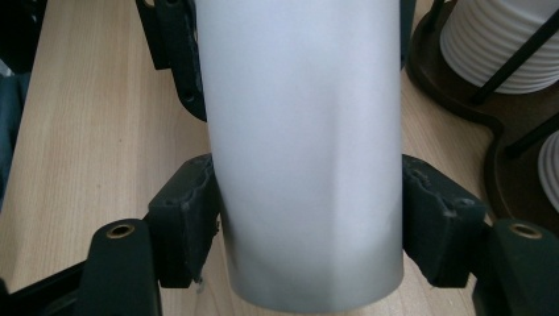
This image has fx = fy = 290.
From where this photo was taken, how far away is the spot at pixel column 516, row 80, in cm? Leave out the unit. 16.4
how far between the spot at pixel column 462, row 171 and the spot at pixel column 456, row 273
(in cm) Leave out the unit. 12.3
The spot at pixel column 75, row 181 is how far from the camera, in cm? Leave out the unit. 18.9
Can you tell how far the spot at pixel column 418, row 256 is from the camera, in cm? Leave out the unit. 7.8
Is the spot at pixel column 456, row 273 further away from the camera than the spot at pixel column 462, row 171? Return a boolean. false
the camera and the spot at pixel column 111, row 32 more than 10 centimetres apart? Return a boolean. true
